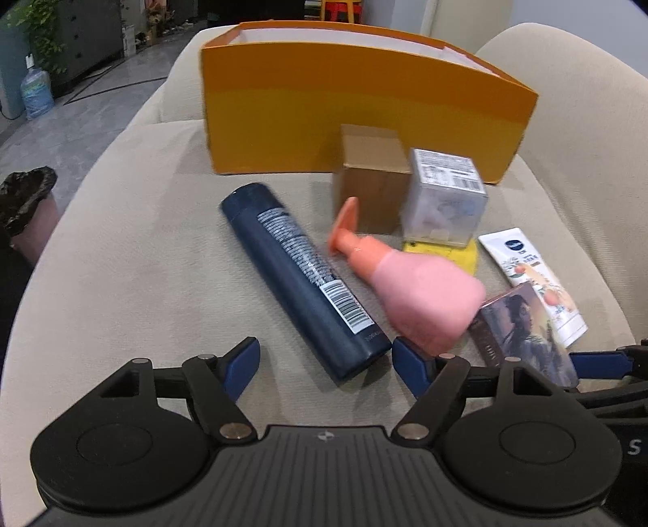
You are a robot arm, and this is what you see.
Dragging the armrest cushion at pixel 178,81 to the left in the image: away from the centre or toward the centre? Away from the centre.
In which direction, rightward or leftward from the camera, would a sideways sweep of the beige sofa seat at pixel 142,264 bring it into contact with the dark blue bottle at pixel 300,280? Rightward.
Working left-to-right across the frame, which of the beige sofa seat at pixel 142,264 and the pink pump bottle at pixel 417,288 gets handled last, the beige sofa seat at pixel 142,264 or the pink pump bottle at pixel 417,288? The pink pump bottle.
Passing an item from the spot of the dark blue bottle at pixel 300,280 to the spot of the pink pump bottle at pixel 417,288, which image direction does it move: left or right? Right.
